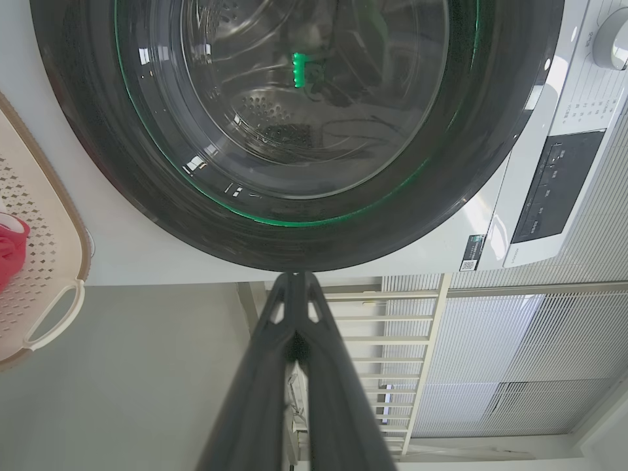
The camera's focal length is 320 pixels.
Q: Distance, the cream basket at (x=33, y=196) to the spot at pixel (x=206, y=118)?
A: The actual distance between the cream basket at (x=33, y=196) and the spot at pixel (x=206, y=118) is close to 243 millimetres.
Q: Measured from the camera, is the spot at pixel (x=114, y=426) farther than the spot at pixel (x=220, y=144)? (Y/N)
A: Y
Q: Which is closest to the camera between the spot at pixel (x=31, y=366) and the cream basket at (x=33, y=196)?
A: Measured from the camera, the closer of the spot at pixel (x=31, y=366) and the cream basket at (x=33, y=196) is the cream basket at (x=33, y=196).
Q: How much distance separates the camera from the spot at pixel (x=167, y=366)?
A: Measured from the camera, the spot at pixel (x=167, y=366) is 857 millimetres away.
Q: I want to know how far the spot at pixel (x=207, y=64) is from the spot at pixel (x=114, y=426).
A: The spot at pixel (x=207, y=64) and the spot at pixel (x=114, y=426) are 720 millimetres apart.
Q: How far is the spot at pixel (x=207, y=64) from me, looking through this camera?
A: From where the picture was taken, the spot at pixel (x=207, y=64) is about 341 millimetres away.
